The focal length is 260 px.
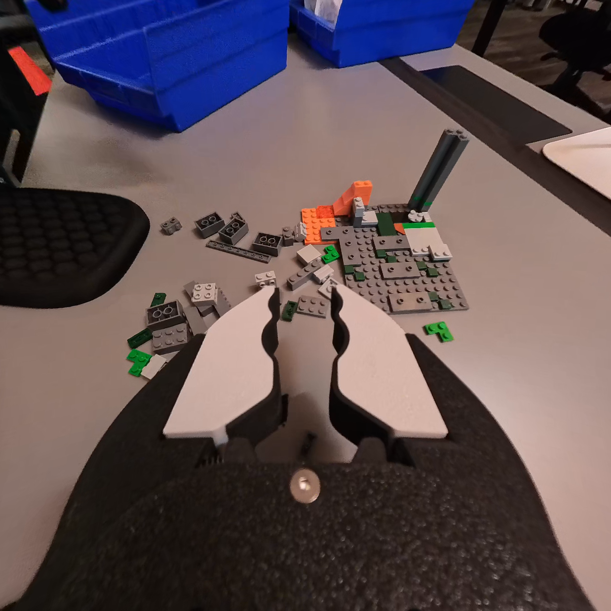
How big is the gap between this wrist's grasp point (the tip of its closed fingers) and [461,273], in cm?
16.5

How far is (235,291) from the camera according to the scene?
0.718 ft

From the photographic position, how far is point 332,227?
0.818ft

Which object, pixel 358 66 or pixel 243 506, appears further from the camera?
pixel 358 66

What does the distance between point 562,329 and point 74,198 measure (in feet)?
1.471

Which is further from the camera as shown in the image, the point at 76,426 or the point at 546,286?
the point at 546,286

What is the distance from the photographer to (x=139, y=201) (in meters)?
0.277

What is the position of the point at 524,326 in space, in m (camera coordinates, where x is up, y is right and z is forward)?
(-0.016, 0.173, 0.203)

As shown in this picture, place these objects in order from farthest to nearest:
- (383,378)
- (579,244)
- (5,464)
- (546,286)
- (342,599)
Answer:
(579,244)
(546,286)
(5,464)
(383,378)
(342,599)

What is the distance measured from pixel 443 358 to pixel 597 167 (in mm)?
339

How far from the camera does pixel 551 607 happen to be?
37mm

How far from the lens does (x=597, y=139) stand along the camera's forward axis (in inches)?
13.22

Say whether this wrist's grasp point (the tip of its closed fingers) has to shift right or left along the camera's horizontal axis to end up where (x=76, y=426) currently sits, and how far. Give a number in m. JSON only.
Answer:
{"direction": "left", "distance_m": 0.147}

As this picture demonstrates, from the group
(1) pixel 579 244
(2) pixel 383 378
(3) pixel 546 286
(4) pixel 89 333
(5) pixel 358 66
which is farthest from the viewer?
(5) pixel 358 66

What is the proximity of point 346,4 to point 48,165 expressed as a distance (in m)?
0.478

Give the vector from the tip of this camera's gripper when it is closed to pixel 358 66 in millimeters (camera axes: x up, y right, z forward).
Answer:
(427, 96, 324)

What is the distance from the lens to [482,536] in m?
0.043

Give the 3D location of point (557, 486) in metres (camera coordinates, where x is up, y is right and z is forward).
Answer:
(-0.106, 0.147, 0.150)

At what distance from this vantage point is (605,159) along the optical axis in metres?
0.313

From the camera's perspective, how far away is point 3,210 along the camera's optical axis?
0.799ft

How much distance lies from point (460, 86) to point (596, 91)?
2860mm

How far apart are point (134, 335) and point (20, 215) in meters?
0.180

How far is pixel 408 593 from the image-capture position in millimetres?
38

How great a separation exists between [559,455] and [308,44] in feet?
2.397

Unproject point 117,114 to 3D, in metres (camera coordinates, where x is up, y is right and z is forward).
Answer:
(0.281, -0.277, 0.377)

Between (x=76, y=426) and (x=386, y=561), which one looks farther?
(x=76, y=426)

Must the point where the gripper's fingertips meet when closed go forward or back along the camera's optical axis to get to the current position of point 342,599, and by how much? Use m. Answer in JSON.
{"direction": "back", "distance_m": 0.107}
